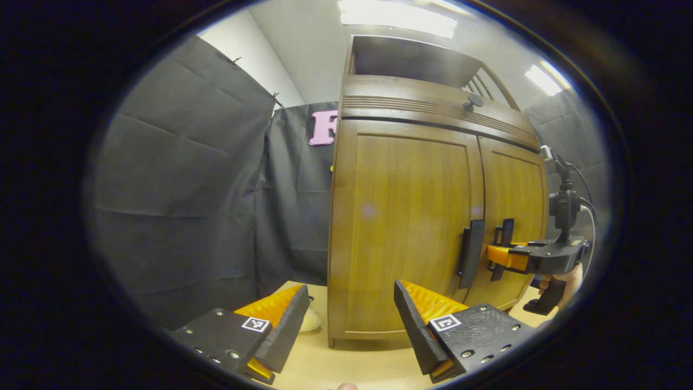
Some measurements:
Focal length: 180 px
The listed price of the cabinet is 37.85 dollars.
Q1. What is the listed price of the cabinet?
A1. 37.85 dollars

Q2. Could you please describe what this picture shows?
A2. The picture shows a fisheye view of a wooden two-door cabinet with black handles, a pink letter F against dark fabric to its left, and a second gripper reaching toward the handles from the right.

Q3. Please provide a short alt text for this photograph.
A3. A wooden cabinet stands before dark curtains, with gripper jaws in the foreground.

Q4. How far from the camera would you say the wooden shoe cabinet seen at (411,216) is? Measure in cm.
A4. 22.5

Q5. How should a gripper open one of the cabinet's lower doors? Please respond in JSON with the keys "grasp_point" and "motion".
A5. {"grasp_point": "the vertical black handle on the door", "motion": "grip the handle firmly and pull gently outward, letting the door swing on its hinges"}

